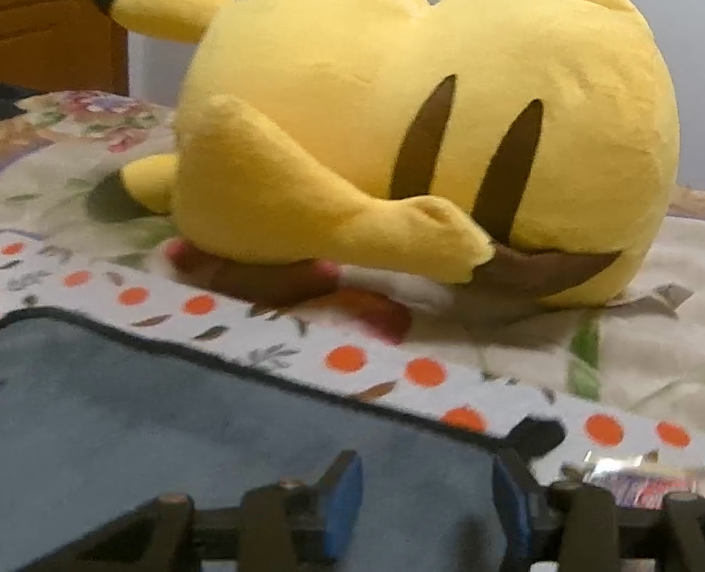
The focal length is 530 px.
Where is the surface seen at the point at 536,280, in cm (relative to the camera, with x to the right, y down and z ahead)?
(11.2, -0.4, 31.1)

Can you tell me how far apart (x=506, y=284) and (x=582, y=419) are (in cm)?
10.2

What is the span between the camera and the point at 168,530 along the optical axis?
0.255ft

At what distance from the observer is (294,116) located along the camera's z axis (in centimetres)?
32.8

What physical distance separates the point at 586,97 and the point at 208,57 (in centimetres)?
26.1

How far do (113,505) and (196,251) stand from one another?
0.253 m

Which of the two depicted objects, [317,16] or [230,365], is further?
[317,16]

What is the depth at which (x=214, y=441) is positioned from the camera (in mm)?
208

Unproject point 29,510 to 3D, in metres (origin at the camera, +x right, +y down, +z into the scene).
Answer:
(-0.126, 0.079, 0.161)

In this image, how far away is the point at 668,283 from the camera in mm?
387

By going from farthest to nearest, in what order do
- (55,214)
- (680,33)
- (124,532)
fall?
1. (680,33)
2. (55,214)
3. (124,532)

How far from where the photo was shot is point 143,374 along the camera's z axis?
24.2cm

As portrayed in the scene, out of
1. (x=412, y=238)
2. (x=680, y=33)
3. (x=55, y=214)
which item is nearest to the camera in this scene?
(x=412, y=238)

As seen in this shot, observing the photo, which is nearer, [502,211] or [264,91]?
[502,211]

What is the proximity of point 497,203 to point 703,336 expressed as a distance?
0.199 metres

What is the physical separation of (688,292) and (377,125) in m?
0.288

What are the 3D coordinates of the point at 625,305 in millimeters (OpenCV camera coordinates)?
(204, 12, 363)

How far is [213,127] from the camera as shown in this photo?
0.272 m

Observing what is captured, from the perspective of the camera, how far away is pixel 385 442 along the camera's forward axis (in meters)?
0.212

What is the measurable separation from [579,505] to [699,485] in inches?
4.86

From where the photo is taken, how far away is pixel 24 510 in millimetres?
160

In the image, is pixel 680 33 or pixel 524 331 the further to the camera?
pixel 680 33

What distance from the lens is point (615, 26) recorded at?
0.286m
